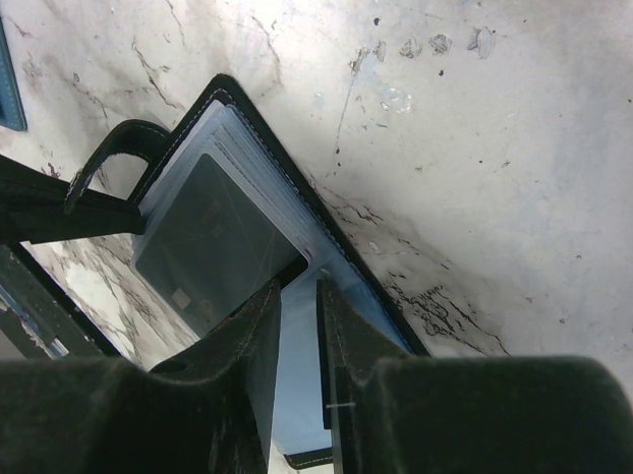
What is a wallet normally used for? Carrying cards and money
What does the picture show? A black gripper over a light blue, black-edged wallet-like item with a dark grey card on it, lying on a worn, pale marbled surface.
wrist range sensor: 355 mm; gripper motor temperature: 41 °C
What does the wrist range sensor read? 355 mm
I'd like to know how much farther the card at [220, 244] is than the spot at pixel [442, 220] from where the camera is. Approx. 3.5 cm.
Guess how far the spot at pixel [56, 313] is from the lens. Approx. 30.9 cm.
